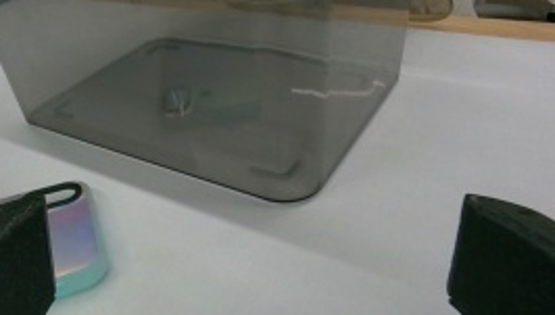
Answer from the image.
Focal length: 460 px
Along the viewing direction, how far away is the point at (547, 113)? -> ~0.281 m.
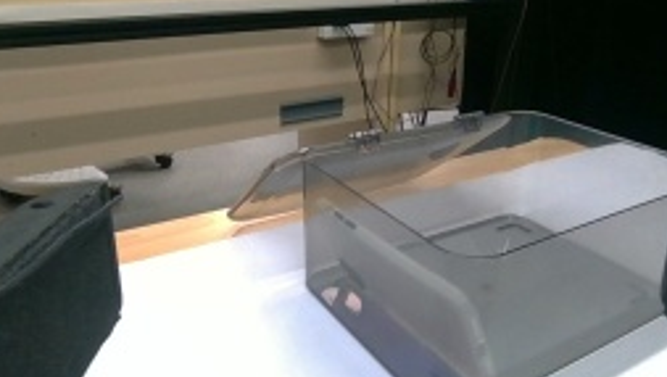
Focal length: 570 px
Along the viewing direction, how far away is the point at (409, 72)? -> ~1.799 m.
